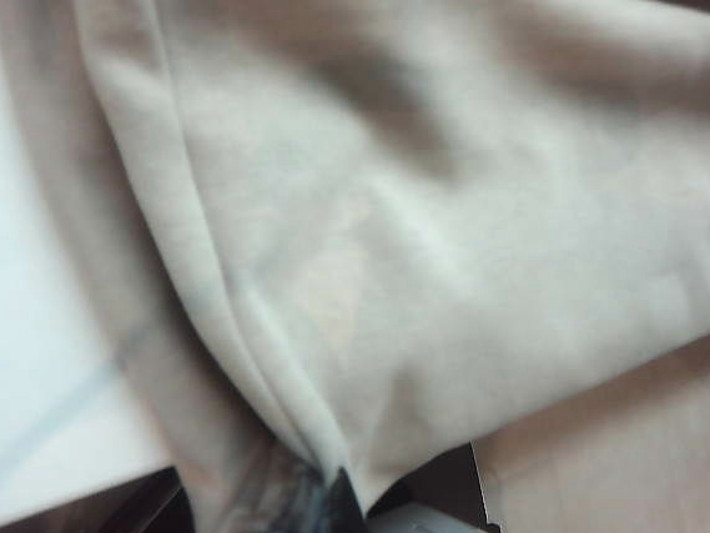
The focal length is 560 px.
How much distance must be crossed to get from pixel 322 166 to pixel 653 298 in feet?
0.34

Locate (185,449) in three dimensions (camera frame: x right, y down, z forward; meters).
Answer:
(-0.033, 0.036, 0.114)

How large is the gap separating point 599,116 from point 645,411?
1.17 m

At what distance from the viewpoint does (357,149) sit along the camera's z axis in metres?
0.13

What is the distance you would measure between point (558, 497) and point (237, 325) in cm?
111.1

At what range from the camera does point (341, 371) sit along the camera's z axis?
123 millimetres

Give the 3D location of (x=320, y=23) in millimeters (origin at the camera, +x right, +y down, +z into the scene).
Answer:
(-7, -51, 120)

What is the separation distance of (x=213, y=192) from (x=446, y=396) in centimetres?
7.0

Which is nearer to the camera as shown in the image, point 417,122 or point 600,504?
point 417,122

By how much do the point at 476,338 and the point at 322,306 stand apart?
3.9cm

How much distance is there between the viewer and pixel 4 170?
4.41 inches

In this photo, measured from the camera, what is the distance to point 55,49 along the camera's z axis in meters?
0.11

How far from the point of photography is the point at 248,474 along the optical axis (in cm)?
11.4

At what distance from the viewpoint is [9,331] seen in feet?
0.37

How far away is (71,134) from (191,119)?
2.2 cm

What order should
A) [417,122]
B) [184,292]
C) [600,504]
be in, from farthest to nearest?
[600,504], [417,122], [184,292]

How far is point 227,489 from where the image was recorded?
11.2 cm

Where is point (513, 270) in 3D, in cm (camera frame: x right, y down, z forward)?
(4.0, 0.1, 14.0)

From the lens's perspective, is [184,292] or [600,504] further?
[600,504]

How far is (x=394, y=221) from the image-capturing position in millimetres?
130

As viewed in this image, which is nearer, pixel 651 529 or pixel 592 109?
pixel 592 109

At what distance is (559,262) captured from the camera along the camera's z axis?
0.15 meters

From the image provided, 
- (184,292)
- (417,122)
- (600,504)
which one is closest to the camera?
(184,292)
